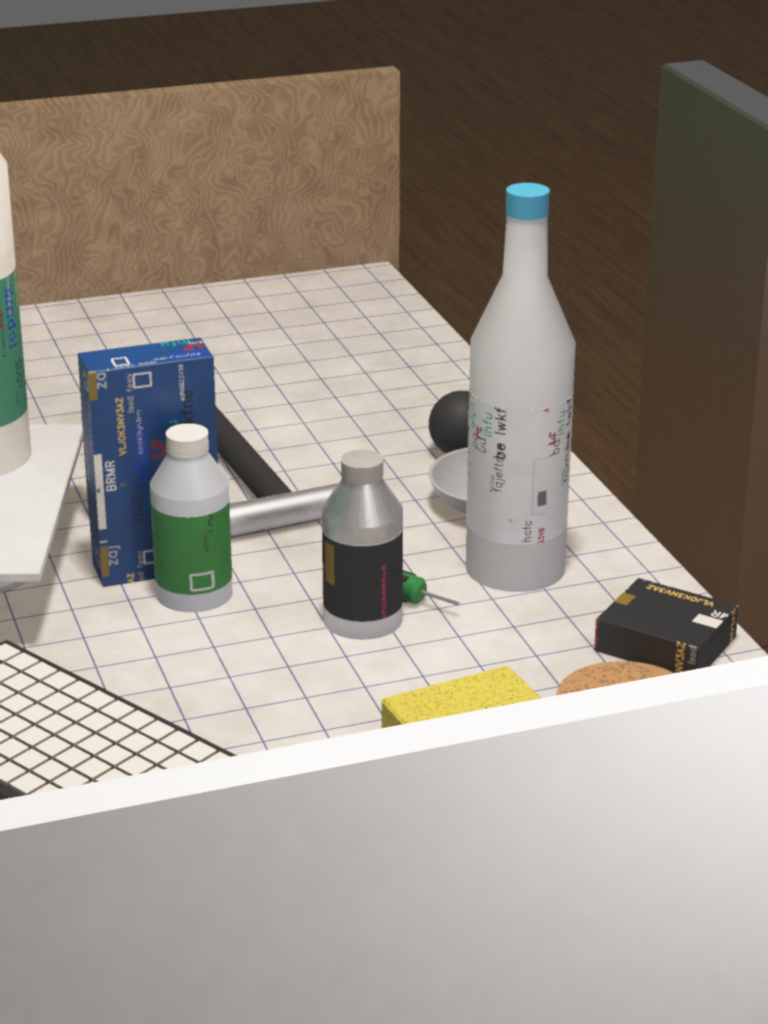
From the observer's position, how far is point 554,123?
16.602 ft

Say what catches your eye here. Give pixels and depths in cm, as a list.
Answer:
- bottle [362, 551]: 148.6 cm

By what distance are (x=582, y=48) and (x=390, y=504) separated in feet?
14.37

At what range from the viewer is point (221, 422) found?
5.861ft

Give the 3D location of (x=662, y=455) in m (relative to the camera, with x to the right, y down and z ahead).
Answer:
(0.397, -0.081, 3.014)

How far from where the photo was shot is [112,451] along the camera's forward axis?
1539 mm

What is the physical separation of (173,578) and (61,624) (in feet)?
0.29

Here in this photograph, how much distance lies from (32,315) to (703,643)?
87.3 cm

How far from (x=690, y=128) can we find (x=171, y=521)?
1.47 m

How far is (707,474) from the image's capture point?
288.4 cm

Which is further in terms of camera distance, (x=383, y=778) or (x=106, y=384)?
(x=106, y=384)

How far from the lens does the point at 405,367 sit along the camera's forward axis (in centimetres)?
195.4

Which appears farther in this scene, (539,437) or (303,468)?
(303,468)

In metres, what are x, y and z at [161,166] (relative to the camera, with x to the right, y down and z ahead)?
(-0.218, -0.338, 2.072)

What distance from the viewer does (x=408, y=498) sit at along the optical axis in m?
1.72

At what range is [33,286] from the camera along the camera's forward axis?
208.3cm

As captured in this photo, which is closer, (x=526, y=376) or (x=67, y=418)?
(x=526, y=376)

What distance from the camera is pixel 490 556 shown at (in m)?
1.57
